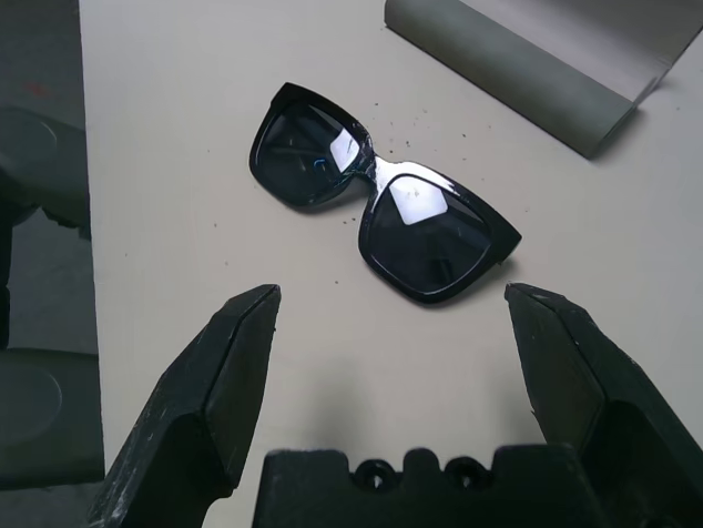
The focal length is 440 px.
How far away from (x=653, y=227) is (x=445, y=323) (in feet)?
0.398

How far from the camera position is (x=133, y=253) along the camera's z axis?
0.620 feet

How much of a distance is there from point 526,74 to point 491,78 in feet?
0.061

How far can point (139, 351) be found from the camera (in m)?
0.170

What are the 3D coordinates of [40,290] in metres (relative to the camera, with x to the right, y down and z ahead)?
(-0.791, 0.067, 1.093)

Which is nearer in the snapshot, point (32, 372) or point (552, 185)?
point (552, 185)

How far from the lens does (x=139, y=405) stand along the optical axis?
161 millimetres

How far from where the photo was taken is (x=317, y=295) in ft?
0.613

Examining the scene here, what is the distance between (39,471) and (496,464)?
0.345 meters

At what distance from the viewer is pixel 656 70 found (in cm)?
25.7

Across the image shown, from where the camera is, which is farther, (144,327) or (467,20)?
(467,20)

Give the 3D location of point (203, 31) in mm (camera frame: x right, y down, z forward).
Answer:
(-87, -137, 255)

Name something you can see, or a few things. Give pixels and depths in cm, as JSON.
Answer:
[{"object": "black sunglasses", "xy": [381, 209], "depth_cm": 19.7}]

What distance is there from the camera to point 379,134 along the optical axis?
0.759 ft

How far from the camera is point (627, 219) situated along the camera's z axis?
21.7 cm

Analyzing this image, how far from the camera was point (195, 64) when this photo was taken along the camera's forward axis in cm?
24.3

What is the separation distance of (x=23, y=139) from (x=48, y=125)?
25 millimetres

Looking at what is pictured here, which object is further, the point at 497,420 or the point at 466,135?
the point at 466,135
